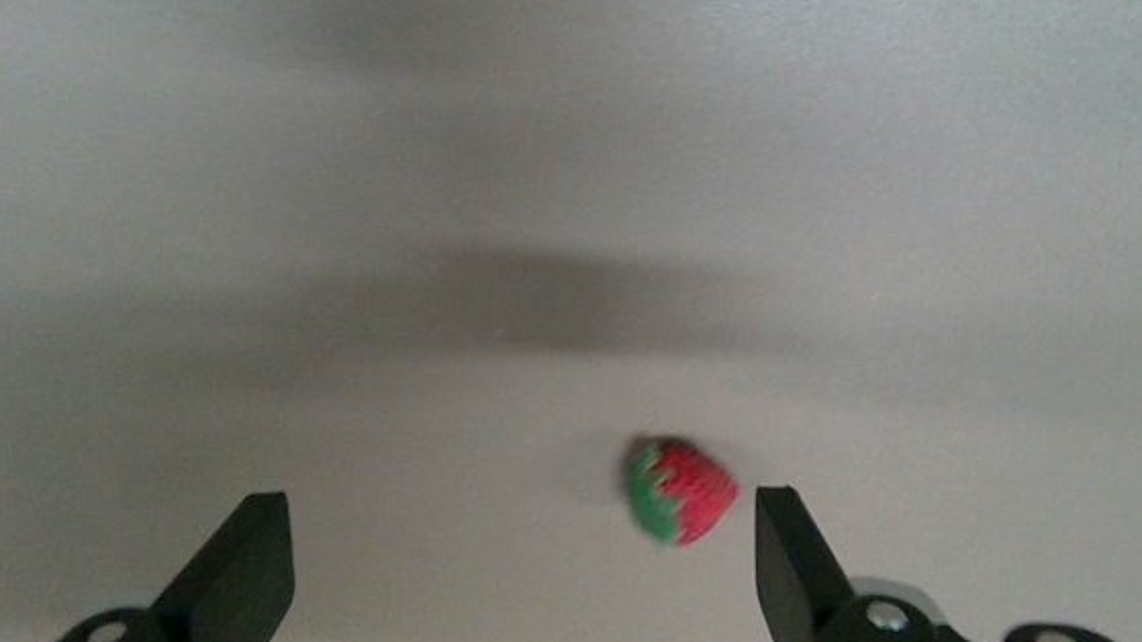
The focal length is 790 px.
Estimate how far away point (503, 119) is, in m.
0.230
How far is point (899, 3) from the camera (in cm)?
21.7
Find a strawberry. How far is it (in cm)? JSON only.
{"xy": [681, 489], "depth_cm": 24.5}
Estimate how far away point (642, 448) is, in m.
0.265
